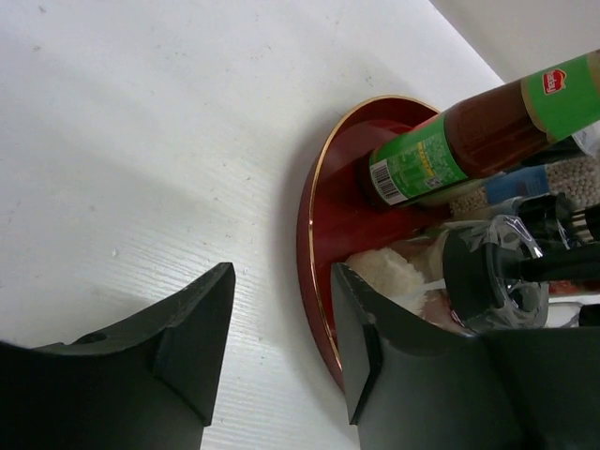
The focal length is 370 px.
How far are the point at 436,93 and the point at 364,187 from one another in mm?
210

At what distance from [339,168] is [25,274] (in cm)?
21.3

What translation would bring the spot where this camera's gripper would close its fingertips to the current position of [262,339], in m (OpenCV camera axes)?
(-0.013, 0.049, 0.068)

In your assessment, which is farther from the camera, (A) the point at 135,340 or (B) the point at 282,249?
(B) the point at 282,249

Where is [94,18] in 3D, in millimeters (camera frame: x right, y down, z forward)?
(-114, -121, 206)

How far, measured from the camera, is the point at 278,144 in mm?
262

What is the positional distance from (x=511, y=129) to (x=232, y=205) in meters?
0.17

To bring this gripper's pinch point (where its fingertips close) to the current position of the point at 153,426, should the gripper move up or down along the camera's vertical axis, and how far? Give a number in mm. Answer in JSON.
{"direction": "down", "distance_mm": 22}

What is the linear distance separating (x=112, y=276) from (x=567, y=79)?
0.821ft

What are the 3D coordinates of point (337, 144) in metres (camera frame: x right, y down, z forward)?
(0.035, -0.068, 0.292)

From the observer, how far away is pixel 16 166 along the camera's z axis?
16.8cm

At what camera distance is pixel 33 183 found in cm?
17.0

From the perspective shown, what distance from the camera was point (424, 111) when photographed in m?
0.35

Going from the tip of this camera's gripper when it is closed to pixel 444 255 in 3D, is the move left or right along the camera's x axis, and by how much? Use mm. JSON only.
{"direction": "right", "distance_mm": 83}

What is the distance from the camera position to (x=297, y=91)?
11.29 inches

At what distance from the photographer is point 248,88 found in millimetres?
259

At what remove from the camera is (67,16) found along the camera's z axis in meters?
0.20

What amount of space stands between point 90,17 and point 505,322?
272 mm

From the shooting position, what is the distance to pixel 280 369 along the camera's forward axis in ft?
0.72

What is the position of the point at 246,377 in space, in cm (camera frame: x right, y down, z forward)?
(-2.7, 8.3, 20.6)

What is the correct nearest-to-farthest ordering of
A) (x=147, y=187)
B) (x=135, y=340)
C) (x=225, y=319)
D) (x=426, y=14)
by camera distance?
1. (x=135, y=340)
2. (x=225, y=319)
3. (x=147, y=187)
4. (x=426, y=14)

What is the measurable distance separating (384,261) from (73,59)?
0.21 metres

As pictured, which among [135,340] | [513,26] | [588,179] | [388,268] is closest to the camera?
[135,340]

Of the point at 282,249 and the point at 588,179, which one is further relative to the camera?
the point at 588,179

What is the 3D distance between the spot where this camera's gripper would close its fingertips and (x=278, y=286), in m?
0.09

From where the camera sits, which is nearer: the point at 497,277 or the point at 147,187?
the point at 497,277

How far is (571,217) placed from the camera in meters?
0.24
